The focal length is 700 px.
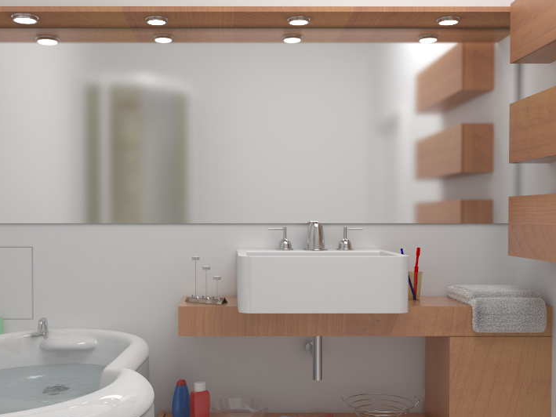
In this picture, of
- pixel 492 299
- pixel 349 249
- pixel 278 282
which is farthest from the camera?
pixel 349 249

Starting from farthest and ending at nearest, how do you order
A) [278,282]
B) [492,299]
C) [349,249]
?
[349,249] → [492,299] → [278,282]

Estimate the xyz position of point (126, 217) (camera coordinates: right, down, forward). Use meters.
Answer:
(-0.69, 0.04, 3.14)

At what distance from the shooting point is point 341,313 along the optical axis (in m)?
2.66

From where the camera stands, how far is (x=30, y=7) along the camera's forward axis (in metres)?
2.86

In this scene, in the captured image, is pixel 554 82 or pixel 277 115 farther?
pixel 277 115

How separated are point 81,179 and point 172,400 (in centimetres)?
108

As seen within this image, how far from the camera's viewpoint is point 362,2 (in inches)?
122

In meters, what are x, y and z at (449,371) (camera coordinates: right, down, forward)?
(0.70, 0.67, 2.88)

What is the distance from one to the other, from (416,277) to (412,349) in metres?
0.39

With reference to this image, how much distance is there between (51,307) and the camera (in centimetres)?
311

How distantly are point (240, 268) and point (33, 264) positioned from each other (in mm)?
1077

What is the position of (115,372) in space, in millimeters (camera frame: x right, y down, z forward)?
(-486, 493, 2044)

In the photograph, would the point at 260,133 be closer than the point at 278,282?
No

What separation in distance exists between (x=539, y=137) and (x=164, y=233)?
161 cm

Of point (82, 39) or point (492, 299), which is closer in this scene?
point (492, 299)

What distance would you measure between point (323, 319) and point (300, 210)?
0.57 m

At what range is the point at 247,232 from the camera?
10.4 ft

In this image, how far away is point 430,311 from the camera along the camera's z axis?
2.87 meters

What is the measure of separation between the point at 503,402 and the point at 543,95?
1.24 m

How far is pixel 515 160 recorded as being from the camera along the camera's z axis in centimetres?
289

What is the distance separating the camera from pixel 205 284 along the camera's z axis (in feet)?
10.4

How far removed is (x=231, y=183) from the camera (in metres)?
3.17
